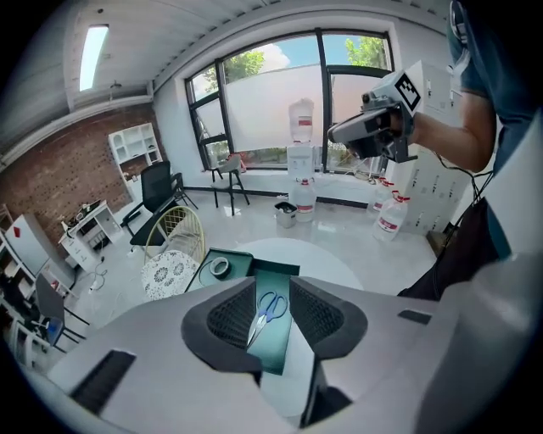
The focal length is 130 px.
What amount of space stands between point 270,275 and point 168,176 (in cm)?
136.7

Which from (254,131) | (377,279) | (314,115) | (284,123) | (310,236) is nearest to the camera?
(377,279)

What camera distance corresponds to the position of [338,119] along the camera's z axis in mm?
1545

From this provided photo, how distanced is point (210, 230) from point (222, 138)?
1.992m

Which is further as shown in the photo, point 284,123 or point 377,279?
point 284,123

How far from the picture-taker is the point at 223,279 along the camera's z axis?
301 mm

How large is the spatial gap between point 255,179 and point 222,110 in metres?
1.561

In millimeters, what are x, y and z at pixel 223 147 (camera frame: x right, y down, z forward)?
(-1082, -1525, 2550)

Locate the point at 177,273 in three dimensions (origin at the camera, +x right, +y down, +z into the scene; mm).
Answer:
(-555, 339, 617)

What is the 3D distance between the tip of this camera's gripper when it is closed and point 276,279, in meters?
0.280

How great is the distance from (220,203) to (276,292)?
89.70 inches

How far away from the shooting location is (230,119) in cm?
213.2

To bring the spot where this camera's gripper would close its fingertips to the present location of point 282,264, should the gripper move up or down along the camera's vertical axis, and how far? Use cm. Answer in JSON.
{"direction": "down", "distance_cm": 8.2}

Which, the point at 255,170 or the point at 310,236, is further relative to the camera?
the point at 255,170

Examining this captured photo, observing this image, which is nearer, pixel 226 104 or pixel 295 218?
pixel 295 218

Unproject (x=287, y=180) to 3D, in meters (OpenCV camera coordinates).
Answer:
(0.245, -0.583, 2.096)

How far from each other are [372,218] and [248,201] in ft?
6.326

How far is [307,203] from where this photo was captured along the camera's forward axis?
1.475 meters

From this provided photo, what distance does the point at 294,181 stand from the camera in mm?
1567

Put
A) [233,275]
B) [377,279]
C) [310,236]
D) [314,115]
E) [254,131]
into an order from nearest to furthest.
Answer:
[233,275] < [377,279] < [310,236] < [314,115] < [254,131]

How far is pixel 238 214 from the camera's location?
197.8 centimetres

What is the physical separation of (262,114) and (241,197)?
1.595m

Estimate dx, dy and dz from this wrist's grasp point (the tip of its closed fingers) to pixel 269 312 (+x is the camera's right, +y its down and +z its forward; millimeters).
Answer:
(-16, 196, 176)

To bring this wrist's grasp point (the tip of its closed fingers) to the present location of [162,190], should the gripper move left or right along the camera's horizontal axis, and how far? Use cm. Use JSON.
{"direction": "left", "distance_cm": 114.7}

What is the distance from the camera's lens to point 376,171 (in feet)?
5.761

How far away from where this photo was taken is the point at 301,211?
1.535m

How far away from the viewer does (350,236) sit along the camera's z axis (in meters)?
1.353
